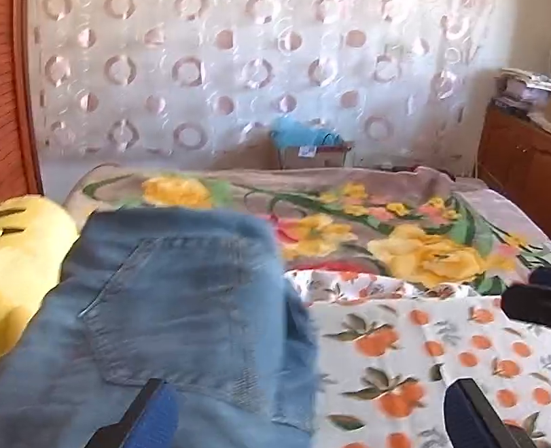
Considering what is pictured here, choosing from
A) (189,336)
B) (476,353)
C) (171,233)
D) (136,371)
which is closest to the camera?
(136,371)

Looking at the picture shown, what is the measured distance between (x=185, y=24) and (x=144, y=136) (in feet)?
1.850

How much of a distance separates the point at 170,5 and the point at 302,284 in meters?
1.502

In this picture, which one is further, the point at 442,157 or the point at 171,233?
the point at 442,157

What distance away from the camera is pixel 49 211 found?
701 mm

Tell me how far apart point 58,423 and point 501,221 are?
1350mm

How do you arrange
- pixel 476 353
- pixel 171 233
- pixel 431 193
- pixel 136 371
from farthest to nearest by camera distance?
pixel 431 193, pixel 476 353, pixel 171 233, pixel 136 371

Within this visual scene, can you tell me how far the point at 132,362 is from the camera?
0.188 m

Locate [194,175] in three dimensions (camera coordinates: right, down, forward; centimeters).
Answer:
(-24.8, -15.3, 126.3)

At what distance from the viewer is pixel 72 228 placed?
2.418ft

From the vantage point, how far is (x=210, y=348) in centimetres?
20.1

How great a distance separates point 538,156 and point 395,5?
98.7 centimetres

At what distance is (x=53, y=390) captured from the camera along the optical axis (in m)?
0.168

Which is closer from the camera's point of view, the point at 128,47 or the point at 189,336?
the point at 189,336

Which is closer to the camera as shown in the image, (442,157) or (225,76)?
(225,76)

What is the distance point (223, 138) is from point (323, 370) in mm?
1772

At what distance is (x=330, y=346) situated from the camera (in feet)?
1.087

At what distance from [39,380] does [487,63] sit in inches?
91.54

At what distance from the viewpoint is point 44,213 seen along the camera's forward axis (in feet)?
2.246

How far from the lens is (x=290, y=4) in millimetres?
1719

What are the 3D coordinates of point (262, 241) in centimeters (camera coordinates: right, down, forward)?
(-0.9, 1.3, 29.9)

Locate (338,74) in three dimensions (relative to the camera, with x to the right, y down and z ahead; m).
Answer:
(0.286, -0.726, 1.908)

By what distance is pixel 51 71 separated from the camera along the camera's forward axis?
5.500 ft
